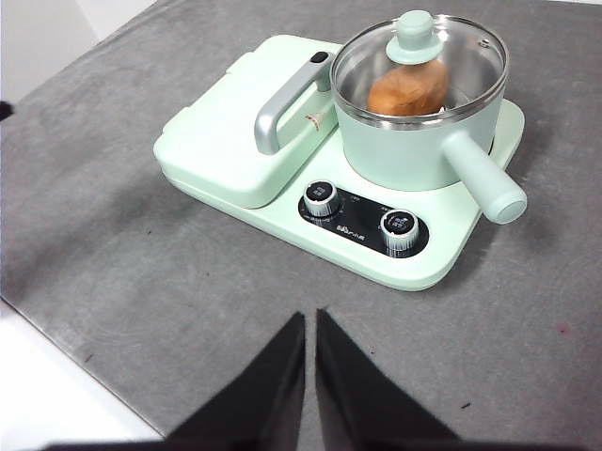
**what is distance between the pot at column 419, row 57 and the orange-brown potato at column 406, row 89
Measure in centimetres. No need to be exact.**
3 cm

**What's the distance to the pot at column 419, row 57 from the camera position? Measure in centimetres. No need to be exact.**
36 cm

**Camera distance of the orange-brown potato at column 406, row 89? Measure in centimetres. No need to be exact.**
38 cm

**In this picture, how far from the camera is point column 265, row 414? Measure in centimetres. No need to be exact.**
7 cm

